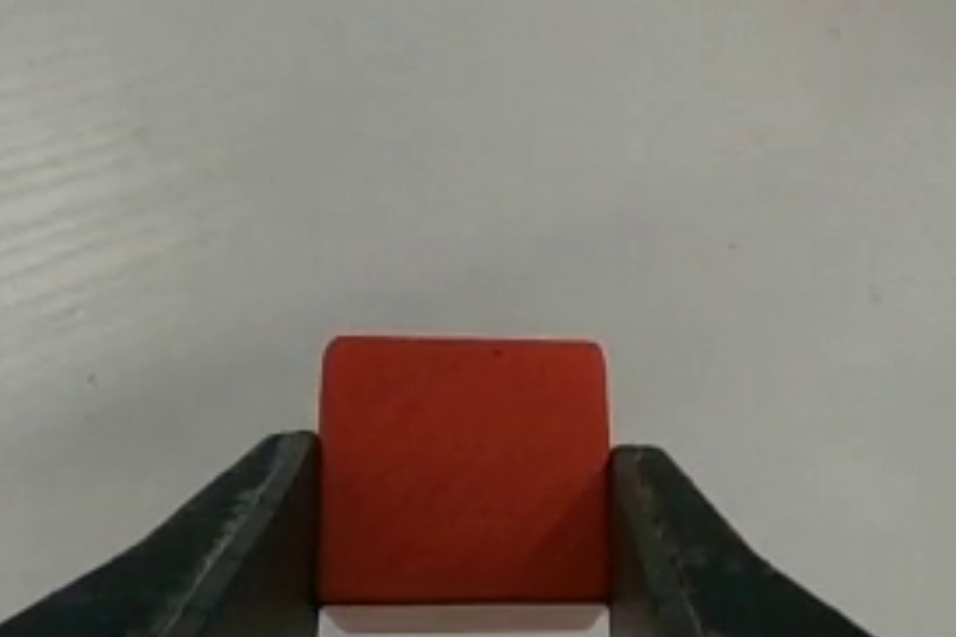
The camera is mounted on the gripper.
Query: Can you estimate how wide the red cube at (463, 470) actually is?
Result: 0.029 metres
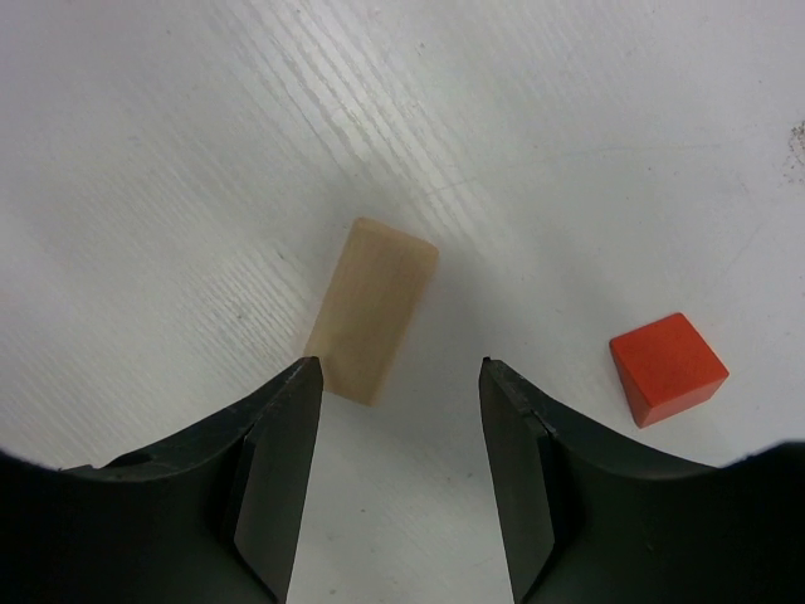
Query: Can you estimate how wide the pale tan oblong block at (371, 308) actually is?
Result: 0.030 metres
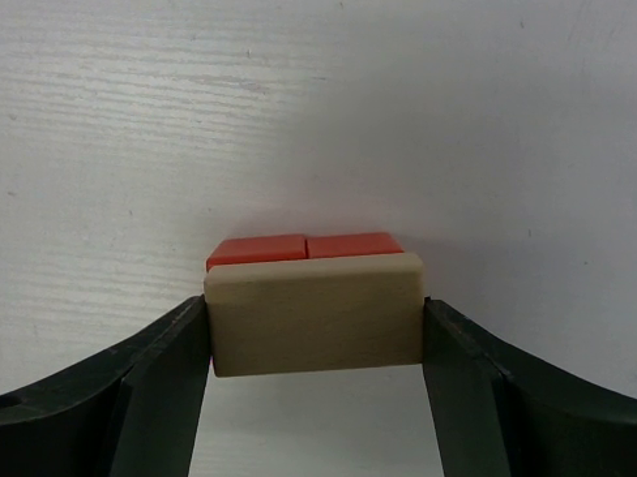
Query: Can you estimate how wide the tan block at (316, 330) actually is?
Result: 0.032 metres
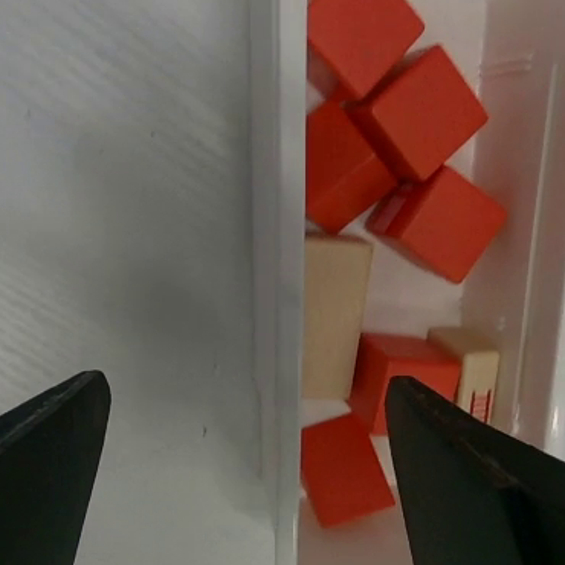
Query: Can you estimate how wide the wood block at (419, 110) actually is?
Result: 0.036 metres
